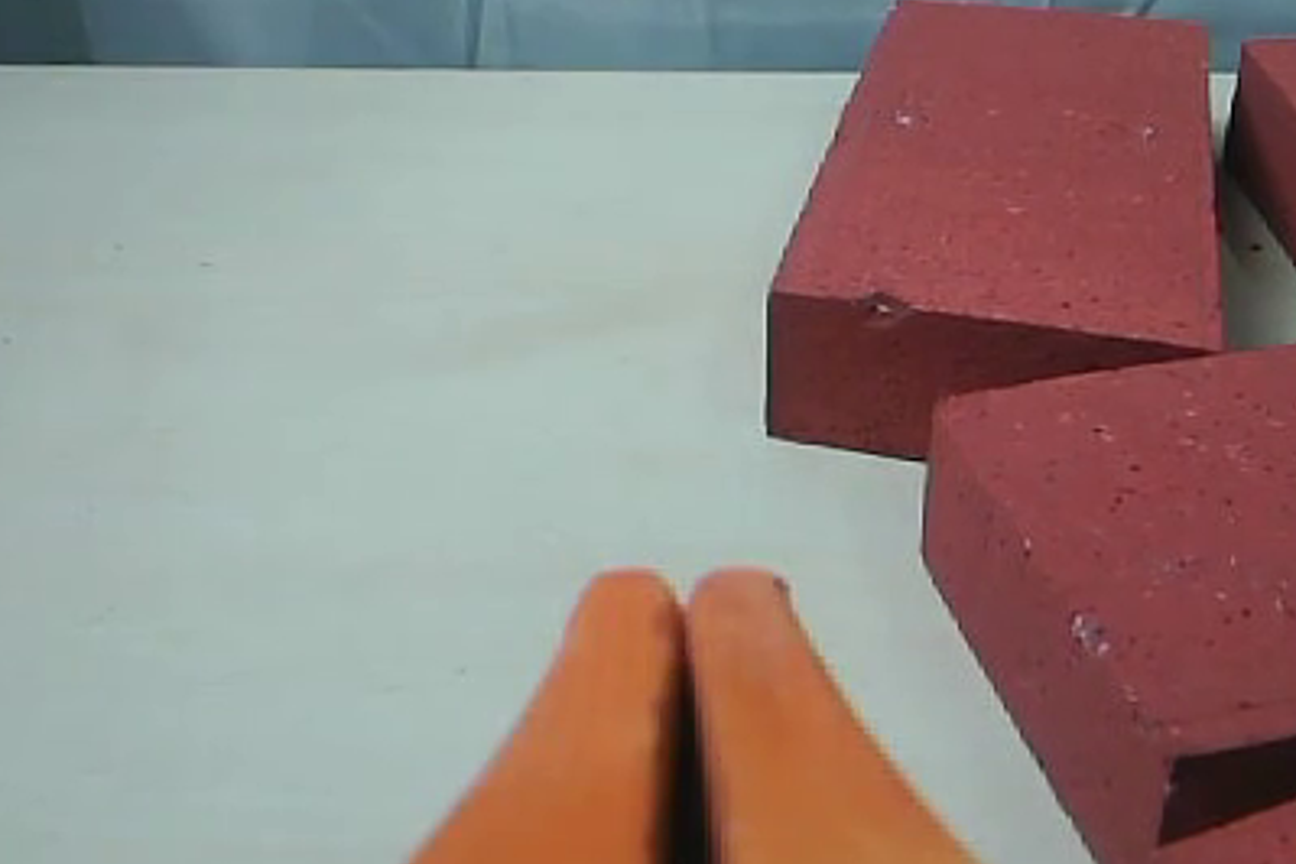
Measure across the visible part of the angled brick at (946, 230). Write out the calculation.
Physical size ≈ 12.2 cm
Edge pixels: (794, 230), (1216, 230)
Apparent size = 1216 − 794 = 422 px
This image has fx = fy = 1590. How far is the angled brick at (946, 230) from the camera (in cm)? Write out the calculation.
Distance from the camera = focal length × physical size ÷ apparent size = 1590 × 12.2 ÷ 422 = 46.0 cm
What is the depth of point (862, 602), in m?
0.40
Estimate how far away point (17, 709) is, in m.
0.37
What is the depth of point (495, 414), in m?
0.47
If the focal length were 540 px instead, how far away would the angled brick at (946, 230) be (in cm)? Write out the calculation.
Distance from the camera = focal length × physical size ÷ apparent size = 540 × 12.2 ÷ 422 = 15.6 cm
